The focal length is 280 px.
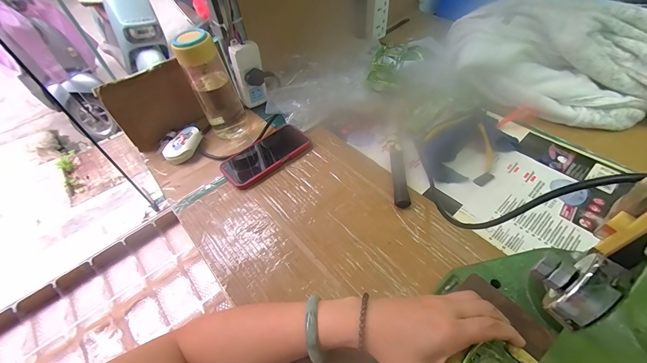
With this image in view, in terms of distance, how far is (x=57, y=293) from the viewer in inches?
27.26

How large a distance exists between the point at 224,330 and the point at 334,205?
0.758 ft

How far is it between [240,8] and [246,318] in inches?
20.11

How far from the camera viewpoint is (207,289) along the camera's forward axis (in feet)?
2.27

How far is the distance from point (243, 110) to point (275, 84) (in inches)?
3.57

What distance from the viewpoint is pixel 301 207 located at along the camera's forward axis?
464 mm

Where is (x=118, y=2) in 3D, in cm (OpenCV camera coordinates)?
(-147.1, -128.1, 203.3)

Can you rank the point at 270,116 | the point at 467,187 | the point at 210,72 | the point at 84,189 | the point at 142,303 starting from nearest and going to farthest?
the point at 467,187 → the point at 210,72 → the point at 270,116 → the point at 142,303 → the point at 84,189

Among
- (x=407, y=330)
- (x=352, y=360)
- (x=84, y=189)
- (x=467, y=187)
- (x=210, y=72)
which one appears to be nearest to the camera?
(x=407, y=330)

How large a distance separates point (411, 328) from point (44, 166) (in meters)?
2.68

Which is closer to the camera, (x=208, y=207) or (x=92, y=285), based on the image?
(x=208, y=207)

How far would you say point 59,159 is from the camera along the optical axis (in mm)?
2030

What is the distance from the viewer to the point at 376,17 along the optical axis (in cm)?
71.0

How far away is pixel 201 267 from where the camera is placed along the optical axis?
72.9cm

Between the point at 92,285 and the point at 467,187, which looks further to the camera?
the point at 92,285

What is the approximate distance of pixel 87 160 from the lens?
2.02m

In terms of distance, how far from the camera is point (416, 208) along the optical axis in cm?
44.0

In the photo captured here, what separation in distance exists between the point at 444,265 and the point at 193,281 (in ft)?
1.99

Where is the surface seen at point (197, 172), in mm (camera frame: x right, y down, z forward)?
(-237, -17, 536)

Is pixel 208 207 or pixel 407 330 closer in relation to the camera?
pixel 407 330

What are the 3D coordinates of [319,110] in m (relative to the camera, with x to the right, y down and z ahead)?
(-0.009, -0.150, 0.603)

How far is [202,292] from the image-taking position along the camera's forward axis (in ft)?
2.25

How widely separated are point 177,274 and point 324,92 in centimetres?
57.7
